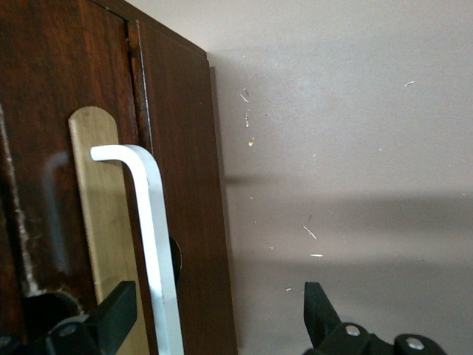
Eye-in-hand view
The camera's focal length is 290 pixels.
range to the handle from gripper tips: 87 mm
